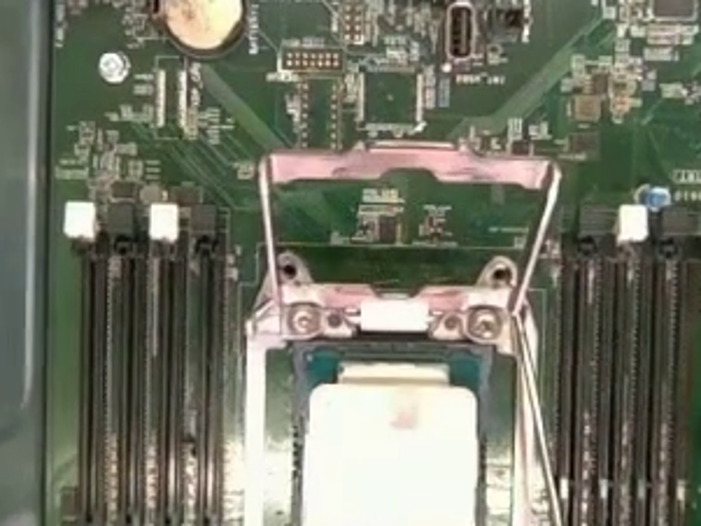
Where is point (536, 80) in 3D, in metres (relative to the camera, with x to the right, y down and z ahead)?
(0.049, -0.048, 0.240)

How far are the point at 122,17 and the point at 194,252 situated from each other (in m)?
0.065

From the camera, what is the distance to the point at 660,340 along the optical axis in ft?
0.789

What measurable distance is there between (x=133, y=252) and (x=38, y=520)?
77mm

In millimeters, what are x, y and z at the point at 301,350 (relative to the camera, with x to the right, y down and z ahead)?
(-12, 22, 239)

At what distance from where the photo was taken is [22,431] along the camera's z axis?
0.761ft

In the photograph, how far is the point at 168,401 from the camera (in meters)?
0.242

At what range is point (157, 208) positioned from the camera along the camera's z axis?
0.223 meters

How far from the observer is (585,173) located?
0.792 ft

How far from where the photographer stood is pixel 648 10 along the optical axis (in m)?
0.239

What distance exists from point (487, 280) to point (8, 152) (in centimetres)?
12.3

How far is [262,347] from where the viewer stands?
0.794 ft

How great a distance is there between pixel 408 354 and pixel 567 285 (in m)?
0.045

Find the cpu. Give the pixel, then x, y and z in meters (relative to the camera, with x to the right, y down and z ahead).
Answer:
[385, 457], at (0.009, 0.049, 0.237)

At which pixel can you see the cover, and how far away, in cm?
[408,161], 23.9 cm

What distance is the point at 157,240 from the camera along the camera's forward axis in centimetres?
22.9
